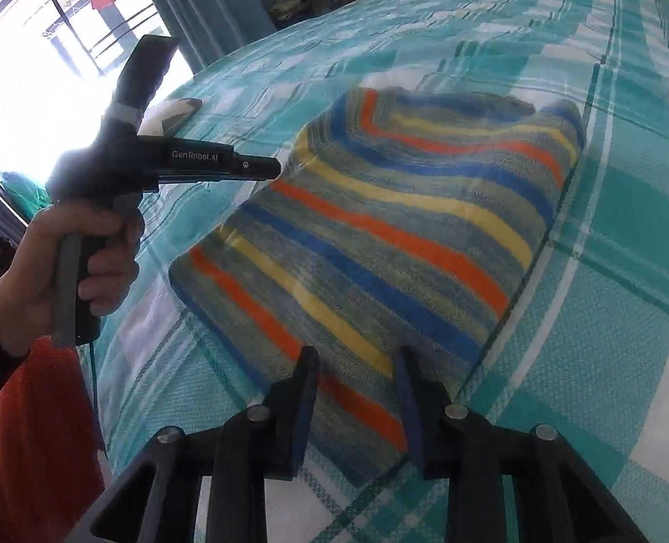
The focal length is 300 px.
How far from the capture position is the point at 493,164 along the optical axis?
0.134m

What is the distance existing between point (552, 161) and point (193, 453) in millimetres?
199

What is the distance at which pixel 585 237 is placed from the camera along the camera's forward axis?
115mm

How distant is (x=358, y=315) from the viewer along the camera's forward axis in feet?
0.435

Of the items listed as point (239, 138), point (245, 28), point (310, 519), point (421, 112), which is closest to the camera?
point (310, 519)

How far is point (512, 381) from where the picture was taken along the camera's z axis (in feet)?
0.329

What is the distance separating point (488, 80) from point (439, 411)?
11.81 inches

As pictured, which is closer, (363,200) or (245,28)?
(363,200)

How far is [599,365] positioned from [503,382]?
46 millimetres

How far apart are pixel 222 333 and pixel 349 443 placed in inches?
3.92

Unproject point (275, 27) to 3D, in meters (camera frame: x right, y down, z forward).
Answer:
(-0.425, -1.635, 1.511)

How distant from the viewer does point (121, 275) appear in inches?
6.44

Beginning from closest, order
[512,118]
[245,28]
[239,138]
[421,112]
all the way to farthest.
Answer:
[512,118] → [421,112] → [239,138] → [245,28]

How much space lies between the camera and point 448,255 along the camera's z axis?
121 mm

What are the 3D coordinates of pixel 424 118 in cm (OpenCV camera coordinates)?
(6.7, -11.7, 20.2)

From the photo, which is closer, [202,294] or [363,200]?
[363,200]

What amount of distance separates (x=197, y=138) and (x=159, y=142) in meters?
0.348

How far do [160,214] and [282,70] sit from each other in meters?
0.364

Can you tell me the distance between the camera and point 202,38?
1370mm

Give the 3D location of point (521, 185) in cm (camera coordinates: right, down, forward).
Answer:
(9.0, -4.3, 12.2)

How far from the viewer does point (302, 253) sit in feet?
0.551

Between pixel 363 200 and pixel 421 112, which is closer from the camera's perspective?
pixel 363 200

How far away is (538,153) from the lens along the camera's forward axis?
12.6 cm
